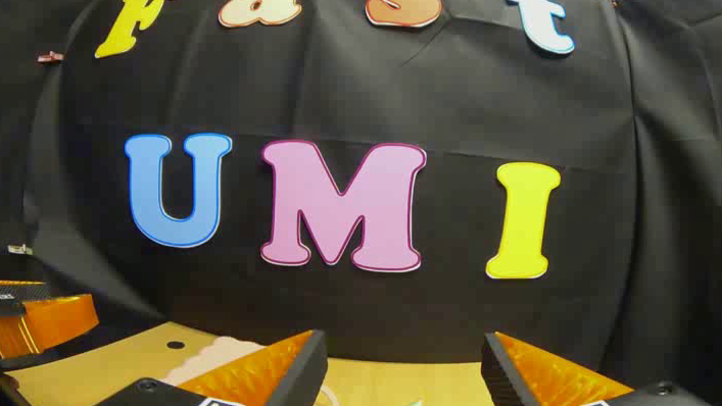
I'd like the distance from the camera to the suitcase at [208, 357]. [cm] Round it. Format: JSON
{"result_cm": 52}

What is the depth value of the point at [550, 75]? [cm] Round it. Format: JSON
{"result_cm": 70}

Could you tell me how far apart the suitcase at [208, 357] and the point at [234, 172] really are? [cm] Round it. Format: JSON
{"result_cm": 46}

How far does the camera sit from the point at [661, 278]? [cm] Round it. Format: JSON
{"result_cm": 56}

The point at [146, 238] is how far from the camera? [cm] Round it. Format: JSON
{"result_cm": 75}

